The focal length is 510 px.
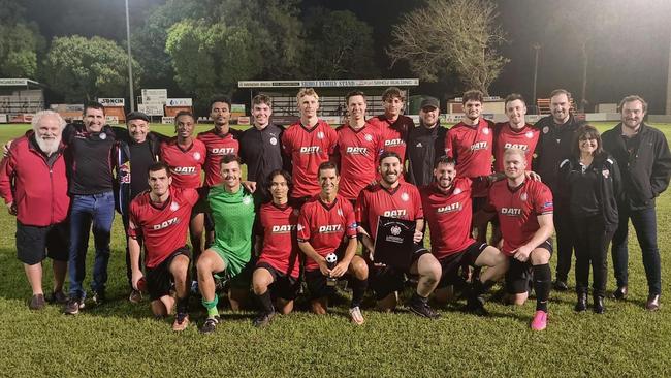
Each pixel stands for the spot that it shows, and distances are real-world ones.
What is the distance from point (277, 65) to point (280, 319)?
4423cm

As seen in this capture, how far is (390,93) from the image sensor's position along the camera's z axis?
5625 millimetres

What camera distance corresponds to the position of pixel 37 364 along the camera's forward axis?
3754 millimetres

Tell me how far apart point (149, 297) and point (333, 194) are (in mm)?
2174

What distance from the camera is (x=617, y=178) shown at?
4504mm

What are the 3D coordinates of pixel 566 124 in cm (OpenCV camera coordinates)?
(237, -66, 525)

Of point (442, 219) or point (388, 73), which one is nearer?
point (442, 219)

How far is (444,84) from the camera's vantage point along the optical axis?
47.5 metres

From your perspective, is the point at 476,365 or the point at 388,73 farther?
the point at 388,73

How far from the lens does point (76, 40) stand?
4819 centimetres

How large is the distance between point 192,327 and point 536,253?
303cm

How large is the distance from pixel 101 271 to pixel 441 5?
41.5 metres

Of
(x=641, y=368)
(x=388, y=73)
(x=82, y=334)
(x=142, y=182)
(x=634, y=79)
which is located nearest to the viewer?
(x=641, y=368)

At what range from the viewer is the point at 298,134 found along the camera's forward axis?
5453mm

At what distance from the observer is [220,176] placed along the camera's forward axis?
5402 mm

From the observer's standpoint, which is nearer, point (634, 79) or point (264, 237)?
point (264, 237)

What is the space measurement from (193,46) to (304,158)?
43.5 meters

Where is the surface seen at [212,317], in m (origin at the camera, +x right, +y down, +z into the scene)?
(-1.05, 1.10, 4.38)

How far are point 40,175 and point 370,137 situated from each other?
323 centimetres

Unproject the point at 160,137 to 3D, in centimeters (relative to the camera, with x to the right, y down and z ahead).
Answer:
(-186, -54, 543)

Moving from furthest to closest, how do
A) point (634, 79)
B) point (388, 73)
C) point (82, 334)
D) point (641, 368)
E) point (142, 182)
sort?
point (388, 73), point (634, 79), point (142, 182), point (82, 334), point (641, 368)

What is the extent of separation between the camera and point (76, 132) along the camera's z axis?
4.98m

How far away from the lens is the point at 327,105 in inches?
1485
